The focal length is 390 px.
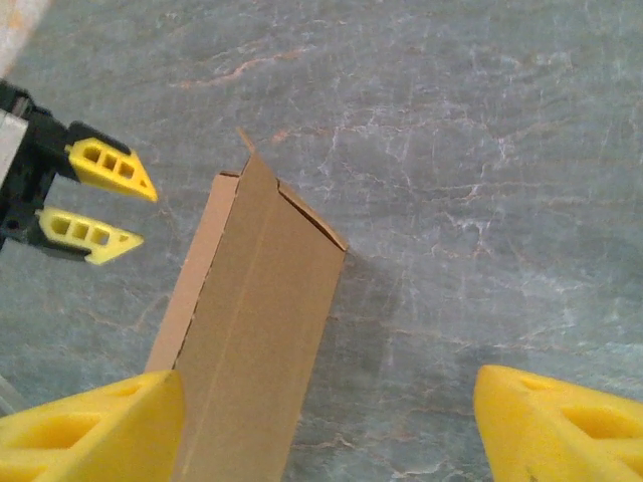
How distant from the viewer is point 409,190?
331mm

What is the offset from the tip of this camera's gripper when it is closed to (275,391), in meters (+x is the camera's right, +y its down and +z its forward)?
(-0.034, 0.067, 0.168)

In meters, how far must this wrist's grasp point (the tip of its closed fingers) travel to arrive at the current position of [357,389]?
0.222

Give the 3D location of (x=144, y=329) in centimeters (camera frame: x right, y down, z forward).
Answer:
(-17.9, 9.1, 38.6)

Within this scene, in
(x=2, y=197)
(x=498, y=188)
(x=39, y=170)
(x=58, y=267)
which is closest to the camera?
(x=2, y=197)

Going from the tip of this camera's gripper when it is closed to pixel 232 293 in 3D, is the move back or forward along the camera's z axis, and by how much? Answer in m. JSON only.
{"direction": "forward", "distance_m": 0.104}

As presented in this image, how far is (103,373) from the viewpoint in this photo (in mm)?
389

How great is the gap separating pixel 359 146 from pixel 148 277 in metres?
0.251

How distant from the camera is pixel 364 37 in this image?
1.295ft

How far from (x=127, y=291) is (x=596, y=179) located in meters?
0.435

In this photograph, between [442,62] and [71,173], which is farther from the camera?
[442,62]

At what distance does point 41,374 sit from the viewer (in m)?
0.418

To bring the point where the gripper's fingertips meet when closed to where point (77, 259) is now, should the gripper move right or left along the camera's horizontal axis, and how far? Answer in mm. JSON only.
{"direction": "left", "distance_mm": 168}

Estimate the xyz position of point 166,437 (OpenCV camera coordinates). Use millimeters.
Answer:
(-35, 44, 85)

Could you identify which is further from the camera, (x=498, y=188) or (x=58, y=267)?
(x=58, y=267)

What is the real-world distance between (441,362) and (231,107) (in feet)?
1.095

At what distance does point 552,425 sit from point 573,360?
0.769ft

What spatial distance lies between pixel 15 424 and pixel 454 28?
0.409m

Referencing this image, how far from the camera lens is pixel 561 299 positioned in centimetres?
26.9

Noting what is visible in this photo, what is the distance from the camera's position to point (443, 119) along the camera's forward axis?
33.9 cm

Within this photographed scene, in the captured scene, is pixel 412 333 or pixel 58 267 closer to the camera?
pixel 412 333

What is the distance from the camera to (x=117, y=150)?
272mm

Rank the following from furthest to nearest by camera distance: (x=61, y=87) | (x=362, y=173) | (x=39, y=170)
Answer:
(x=61, y=87) → (x=362, y=173) → (x=39, y=170)

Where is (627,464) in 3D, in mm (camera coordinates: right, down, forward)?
(44, 33, 57)

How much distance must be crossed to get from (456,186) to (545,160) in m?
0.067

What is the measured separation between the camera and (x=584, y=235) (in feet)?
0.902

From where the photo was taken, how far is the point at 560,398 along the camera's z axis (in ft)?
0.238
